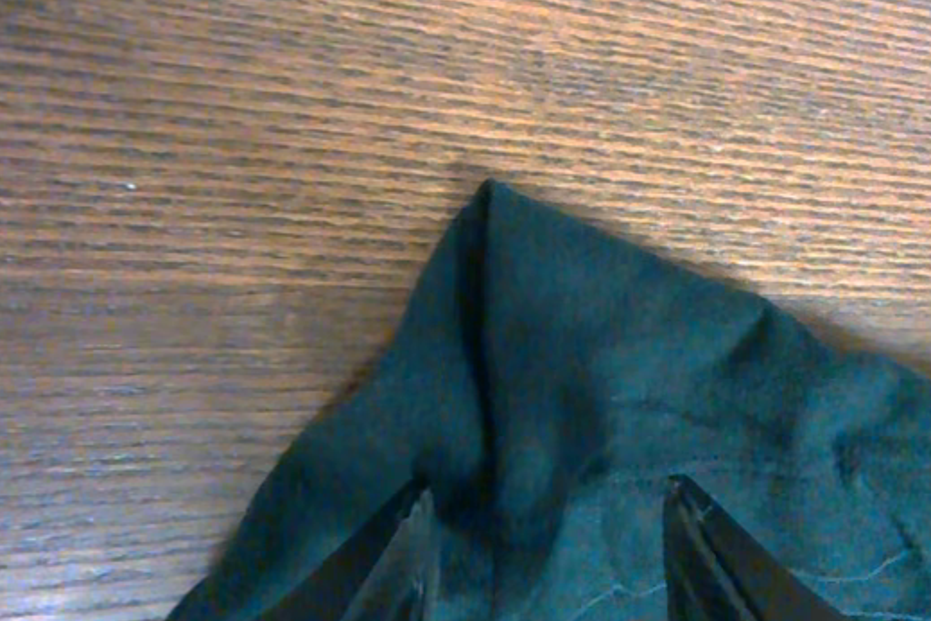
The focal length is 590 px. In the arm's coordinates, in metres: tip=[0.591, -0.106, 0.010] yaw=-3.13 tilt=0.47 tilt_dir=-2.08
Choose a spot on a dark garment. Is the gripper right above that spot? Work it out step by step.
Dark garment: at (585, 374)
Spot straight below the gripper: (538, 490)
Offset right in the picture ≈ 0.009 m
Offset up in the picture ≈ 0.020 m
Picture right, in the arm's axes = (cos(yaw), sin(yaw)) = (cos(-3.13), sin(-3.13)) = (-1.000, -0.012)
Picture up, in the arm's axes = (-sin(yaw), cos(yaw)) = (0.012, -1.000)
Move = offset right × picture right + offset up × picture up = 0.009 × (-1.000, -0.012) + 0.020 × (0.012, -1.000) = (-0.009, -0.020) m
New position = tip + move = (0.591, -0.106) + (-0.009, -0.020) = (0.582, -0.126) m
Distance to move = √((-0.009)² + (-0.020)²) = 0.022 m
Lined up (within 0.02 m)? 0.022 ≥ 0.02, so no
